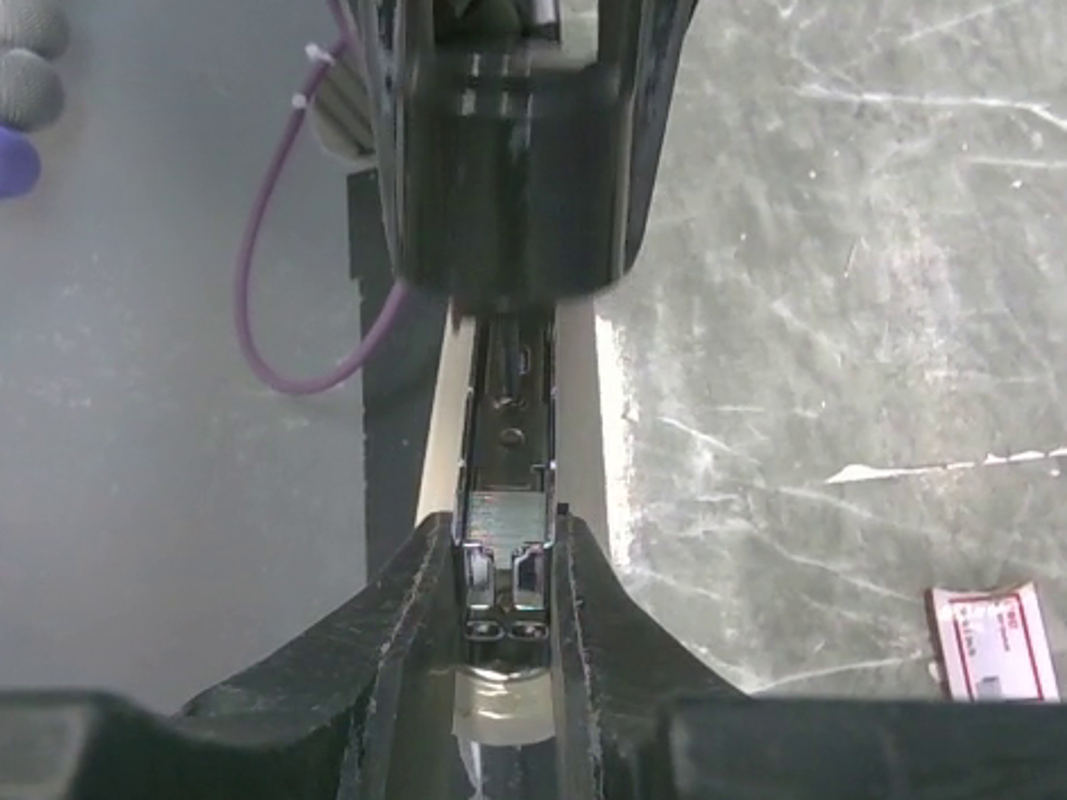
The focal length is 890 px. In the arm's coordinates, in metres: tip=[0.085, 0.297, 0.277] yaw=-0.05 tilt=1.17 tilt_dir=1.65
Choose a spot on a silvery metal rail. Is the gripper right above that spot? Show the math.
Silvery metal rail: pixel (522, 567)
Where the gripper would land: (505, 536)
Offset right in the picture ≈ 0.007 m
Offset up in the picture ≈ -0.007 m
Picture right, in the arm's axes = (cos(yaw), sin(yaw)) = (cos(-0.05), sin(-0.05)) = (0.999, -0.050)
Picture up, in the arm's axes = (-sin(yaw), cos(yaw)) = (0.050, 0.999)
Move = offset right × picture right + offset up × picture up = 0.007 × (0.999, -0.050) + (-0.007) × (0.050, 0.999) = (0.007, -0.007) m
Target = tip + move = (0.085, 0.297) + (0.007, -0.007) = (0.092, 0.290) m
Distance to move = √(0.007² + (-0.007)²) = 0.010 m
Lined up (within 0.02 m)? 0.010 < 0.02, so yes
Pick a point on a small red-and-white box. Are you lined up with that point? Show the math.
Small red-and-white box: pixel (991, 640)
Where the gripper would land: (505, 536)
Offset right in the picture ≈ 0.115 m
Offset up in the picture ≈ -0.008 m
Picture right, in the arm's axes = (cos(yaw), sin(yaw)) = (cos(-0.05), sin(-0.05)) = (0.999, -0.050)
Picture up, in the arm's axes = (-sin(yaw), cos(yaw)) = (0.050, 0.999)
Move = offset right × picture right + offset up × picture up = 0.115 × (0.999, -0.050) + (-0.008) × (0.050, 0.999) = (0.114, -0.014) m
Target = tip + move = (0.085, 0.297) + (0.114, -0.014) = (0.199, 0.283) m
Distance to move = √(0.114² + (-0.014)²) = 0.115 m
Lined up (within 0.02 m)? 0.115 ≥ 0.02, so no
